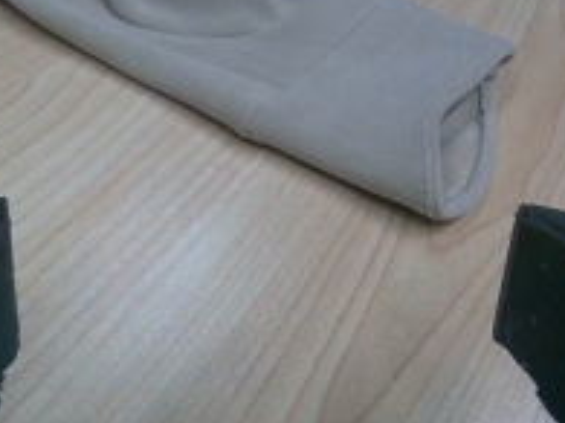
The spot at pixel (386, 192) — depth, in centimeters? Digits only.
16.9
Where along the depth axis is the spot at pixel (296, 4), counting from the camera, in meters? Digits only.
0.228
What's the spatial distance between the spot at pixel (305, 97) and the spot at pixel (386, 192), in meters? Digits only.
0.045
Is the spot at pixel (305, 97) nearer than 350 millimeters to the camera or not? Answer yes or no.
yes
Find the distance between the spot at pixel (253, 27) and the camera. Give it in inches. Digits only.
8.7
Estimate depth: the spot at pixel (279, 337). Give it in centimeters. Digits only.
13.9
